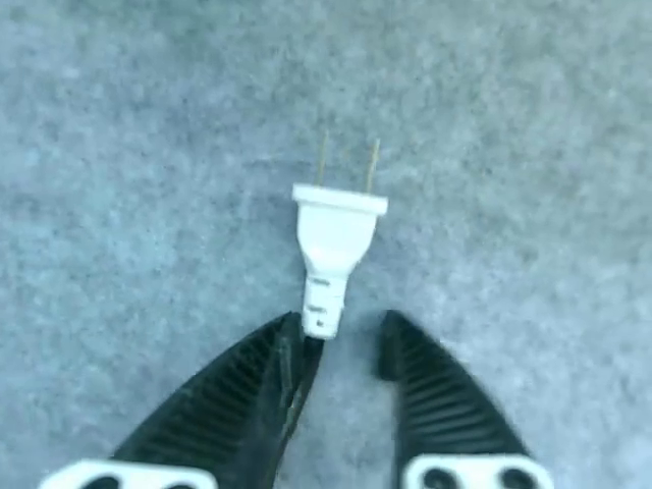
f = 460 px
[INFO] the white two-prong plug seen at [334, 230] range from camera (mm): 114
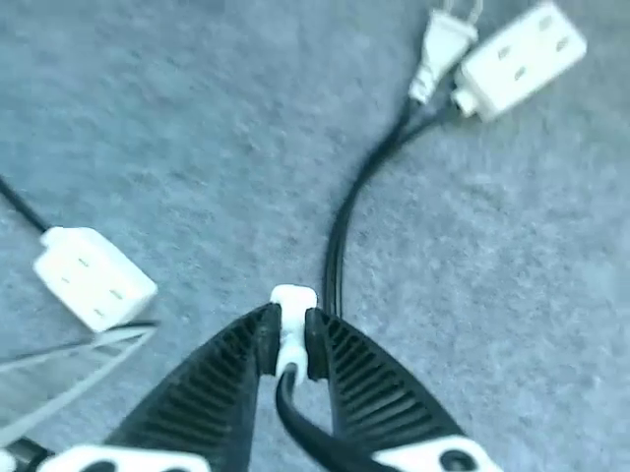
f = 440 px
[INFO] point [604, 185] range from camera (mm): 209
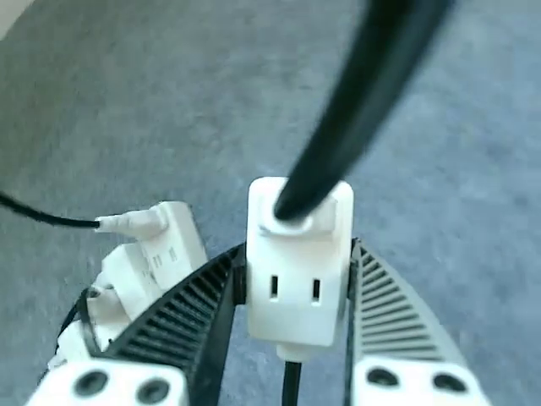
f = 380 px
[INFO] the grey felt-like table cover seen at [127, 101] range from camera (mm): 271
